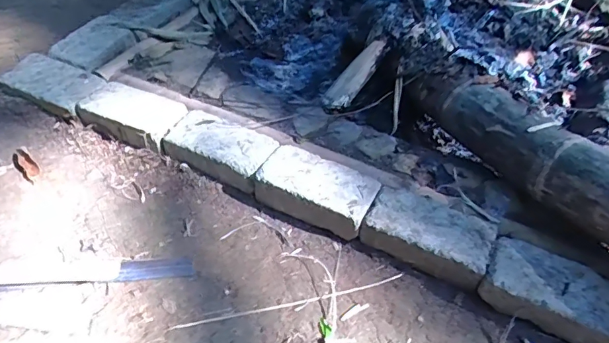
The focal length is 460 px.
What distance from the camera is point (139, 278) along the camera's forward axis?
760mm

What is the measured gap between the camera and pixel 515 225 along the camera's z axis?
2.581ft

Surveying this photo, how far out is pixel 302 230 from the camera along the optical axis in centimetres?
82.8

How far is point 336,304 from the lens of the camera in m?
0.732

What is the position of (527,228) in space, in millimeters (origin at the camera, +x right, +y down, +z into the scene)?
(384, 99, 781)

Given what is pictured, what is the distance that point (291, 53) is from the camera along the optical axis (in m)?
1.289

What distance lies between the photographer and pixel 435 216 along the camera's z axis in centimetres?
78.4

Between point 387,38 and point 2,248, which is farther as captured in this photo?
point 387,38

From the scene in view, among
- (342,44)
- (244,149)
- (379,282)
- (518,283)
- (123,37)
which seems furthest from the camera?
(342,44)

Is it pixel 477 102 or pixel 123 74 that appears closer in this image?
pixel 477 102

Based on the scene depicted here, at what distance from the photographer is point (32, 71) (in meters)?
1.023

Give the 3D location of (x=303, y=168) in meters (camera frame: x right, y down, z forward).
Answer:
(-0.002, -0.005, 0.843)

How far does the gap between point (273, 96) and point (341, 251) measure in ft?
1.330

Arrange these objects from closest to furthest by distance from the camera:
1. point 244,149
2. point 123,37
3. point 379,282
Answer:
point 379,282 < point 244,149 < point 123,37

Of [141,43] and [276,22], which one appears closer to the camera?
[141,43]

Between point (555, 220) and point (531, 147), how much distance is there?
0.429ft

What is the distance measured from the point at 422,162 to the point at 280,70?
1.712 feet

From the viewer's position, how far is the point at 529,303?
670 mm

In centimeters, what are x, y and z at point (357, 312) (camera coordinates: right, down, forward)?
(8.4, 22.6, 72.7)

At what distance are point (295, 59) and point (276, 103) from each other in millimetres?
305

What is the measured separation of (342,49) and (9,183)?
2.716ft

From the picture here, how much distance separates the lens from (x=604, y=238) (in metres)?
0.686

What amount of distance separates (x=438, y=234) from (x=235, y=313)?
35.0 cm
